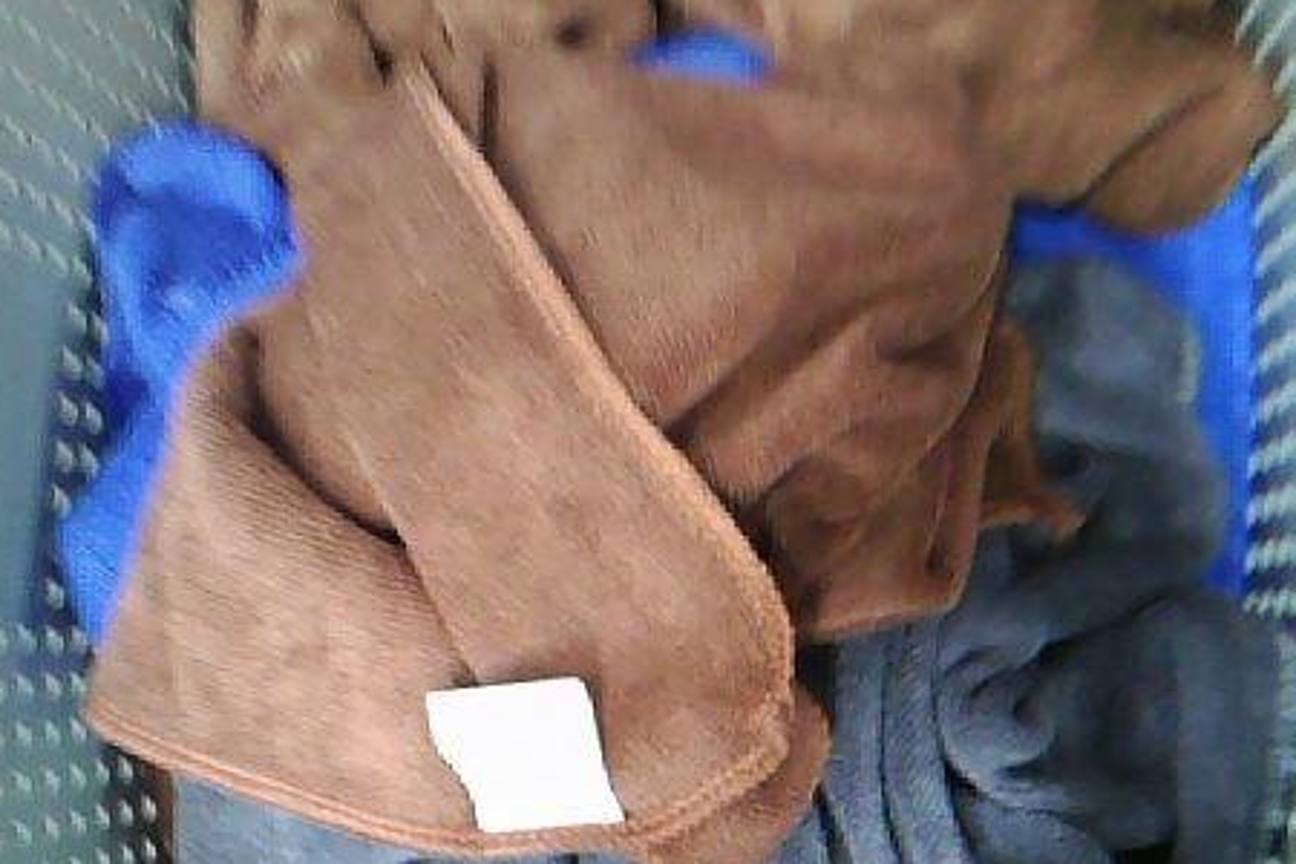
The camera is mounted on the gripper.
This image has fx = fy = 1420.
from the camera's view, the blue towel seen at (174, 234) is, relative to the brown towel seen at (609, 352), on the left.
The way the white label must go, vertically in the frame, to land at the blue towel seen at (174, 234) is up.
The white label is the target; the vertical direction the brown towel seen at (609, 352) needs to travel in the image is down.
